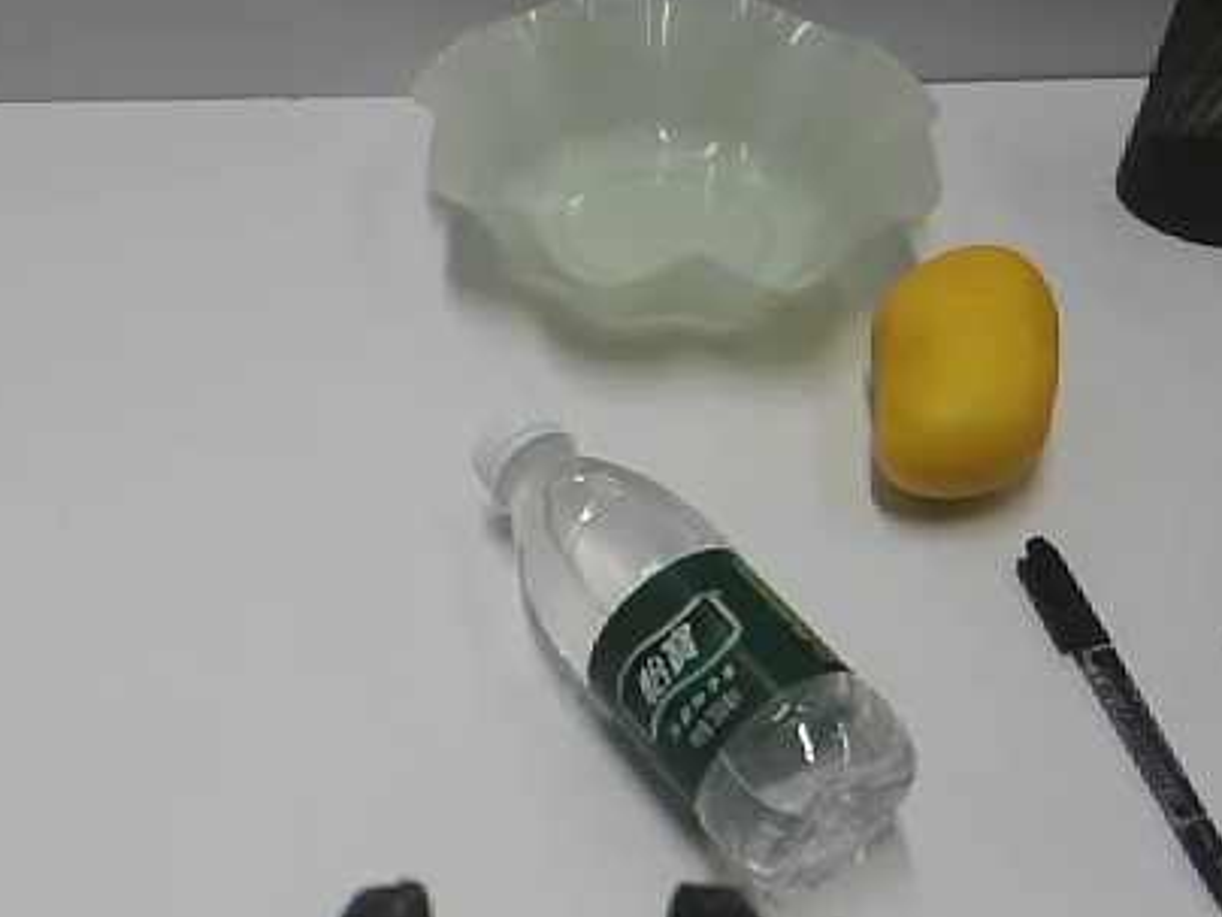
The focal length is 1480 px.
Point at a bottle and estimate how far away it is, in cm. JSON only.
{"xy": [790, 764], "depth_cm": 38.2}
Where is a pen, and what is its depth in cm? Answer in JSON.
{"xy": [1066, 612], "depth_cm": 47.3}
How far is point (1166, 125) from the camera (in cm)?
61.9
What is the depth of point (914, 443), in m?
0.488
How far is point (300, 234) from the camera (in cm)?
62.3
